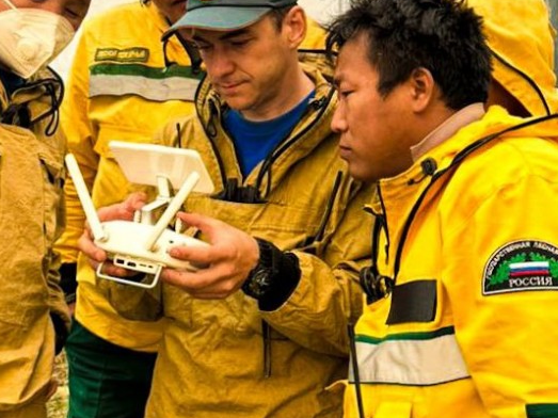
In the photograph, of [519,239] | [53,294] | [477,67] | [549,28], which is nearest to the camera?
[519,239]

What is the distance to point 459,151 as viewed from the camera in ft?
5.13

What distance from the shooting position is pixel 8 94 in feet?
7.40

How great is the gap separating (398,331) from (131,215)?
714mm

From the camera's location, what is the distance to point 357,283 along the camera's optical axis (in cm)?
205

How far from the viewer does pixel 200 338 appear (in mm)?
2151

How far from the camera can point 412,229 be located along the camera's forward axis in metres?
1.66

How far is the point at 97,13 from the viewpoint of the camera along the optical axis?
3073 millimetres

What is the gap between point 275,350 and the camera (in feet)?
6.86

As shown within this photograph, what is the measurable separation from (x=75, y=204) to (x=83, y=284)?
1.57 ft

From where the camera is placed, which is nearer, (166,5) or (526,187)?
(526,187)

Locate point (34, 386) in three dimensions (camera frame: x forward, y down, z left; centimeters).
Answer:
(220, 53, 74)

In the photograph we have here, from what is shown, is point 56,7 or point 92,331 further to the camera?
point 92,331

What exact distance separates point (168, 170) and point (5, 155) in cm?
65

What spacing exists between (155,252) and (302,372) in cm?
70

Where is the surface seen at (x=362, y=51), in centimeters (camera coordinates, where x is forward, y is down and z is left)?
(181, -40, -21)

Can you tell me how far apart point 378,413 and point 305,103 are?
99 centimetres

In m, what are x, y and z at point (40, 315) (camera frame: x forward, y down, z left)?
(2.30, 0.33, 0.76)

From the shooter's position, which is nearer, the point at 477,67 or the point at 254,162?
the point at 477,67

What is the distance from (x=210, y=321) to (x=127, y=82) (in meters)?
1.21

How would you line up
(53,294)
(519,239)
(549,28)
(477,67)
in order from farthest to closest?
(53,294) → (549,28) → (477,67) → (519,239)

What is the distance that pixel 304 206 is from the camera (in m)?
2.12

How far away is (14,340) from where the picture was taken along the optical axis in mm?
2182
